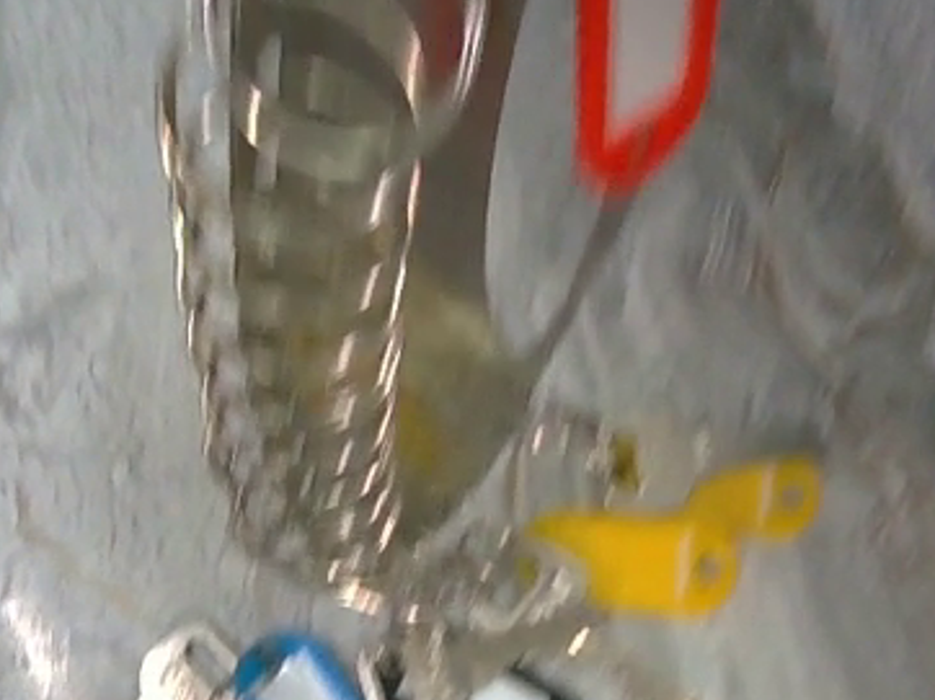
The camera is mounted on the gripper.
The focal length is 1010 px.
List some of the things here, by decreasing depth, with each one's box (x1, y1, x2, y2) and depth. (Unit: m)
yellow key tag: [682, 457, 821, 542], 0.227 m
yellow key tag: [532, 511, 741, 617], 0.219 m

